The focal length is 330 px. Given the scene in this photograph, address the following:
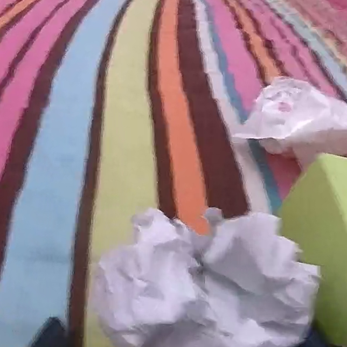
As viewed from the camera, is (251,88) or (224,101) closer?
(224,101)

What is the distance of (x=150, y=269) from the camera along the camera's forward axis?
0.264ft

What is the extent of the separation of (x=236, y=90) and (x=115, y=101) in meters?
0.097

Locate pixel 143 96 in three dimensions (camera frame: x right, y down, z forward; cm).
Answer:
(-2.0, -5.3, 22.2)

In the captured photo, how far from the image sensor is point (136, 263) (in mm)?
83

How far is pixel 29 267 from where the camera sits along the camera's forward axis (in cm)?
12.3

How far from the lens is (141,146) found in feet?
0.608

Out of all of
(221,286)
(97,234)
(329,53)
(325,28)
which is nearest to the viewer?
(221,286)

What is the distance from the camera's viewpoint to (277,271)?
0.260 feet

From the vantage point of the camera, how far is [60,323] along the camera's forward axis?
10.2 cm

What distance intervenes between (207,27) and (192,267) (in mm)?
330

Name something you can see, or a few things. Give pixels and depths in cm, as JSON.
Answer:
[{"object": "crumpled white paper ball", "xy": [206, 324], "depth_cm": 7.2}]

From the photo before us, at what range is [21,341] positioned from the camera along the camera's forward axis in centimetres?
10.1

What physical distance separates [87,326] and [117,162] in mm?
88

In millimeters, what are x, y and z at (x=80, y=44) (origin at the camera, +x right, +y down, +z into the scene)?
(-78, -113, 264)

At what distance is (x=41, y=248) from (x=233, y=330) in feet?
0.302

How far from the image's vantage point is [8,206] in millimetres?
142

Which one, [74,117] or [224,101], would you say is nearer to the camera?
[74,117]
